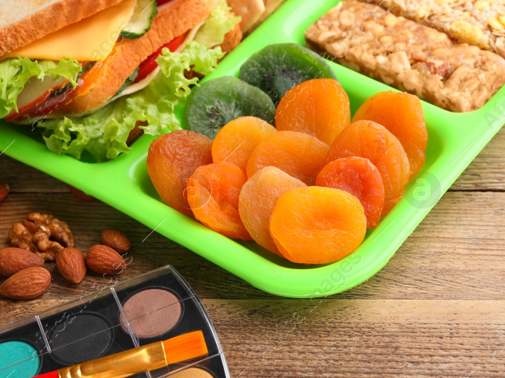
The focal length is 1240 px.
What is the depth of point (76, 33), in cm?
59.0
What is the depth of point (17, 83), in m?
0.571
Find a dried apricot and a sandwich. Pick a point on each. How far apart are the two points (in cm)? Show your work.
Dried apricot: at (317, 225), depth ≈ 51.1 cm
Sandwich: at (91, 32), depth ≈ 58.7 cm
Difference in the image plane ≈ 13.5 cm
Depth difference = 58.7 − 51.1 = 7.6 cm
Straight-line distance = √(difference in the image plane² + depth difference²) = √(13.5² + 7.6²) = 15.5 cm
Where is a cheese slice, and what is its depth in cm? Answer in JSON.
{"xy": [68, 39], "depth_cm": 58.7}
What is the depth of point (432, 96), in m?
0.593
